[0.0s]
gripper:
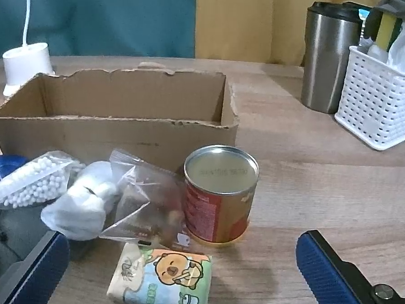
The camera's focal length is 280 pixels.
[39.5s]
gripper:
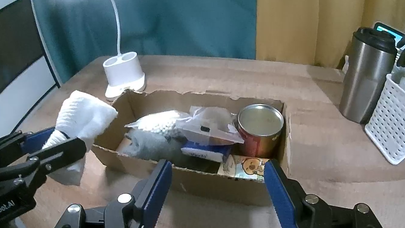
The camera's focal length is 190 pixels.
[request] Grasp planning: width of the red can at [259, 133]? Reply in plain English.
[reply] A grasp on the red can at [259, 133] requires a jaw opening of about 5.2cm.
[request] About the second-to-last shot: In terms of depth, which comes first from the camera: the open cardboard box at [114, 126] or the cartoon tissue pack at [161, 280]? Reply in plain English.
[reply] Of the cartoon tissue pack at [161, 280] and the open cardboard box at [114, 126], the one nearer the lens is the cartoon tissue pack.
